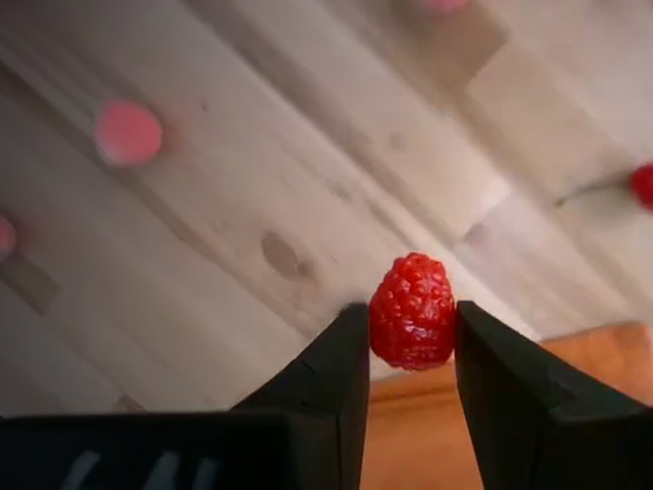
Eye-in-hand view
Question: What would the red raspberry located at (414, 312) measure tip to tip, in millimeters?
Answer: approx. 28 millimetres

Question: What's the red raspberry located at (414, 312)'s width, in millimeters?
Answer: approx. 19 millimetres

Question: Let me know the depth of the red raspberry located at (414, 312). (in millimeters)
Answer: approx. 99 millimetres

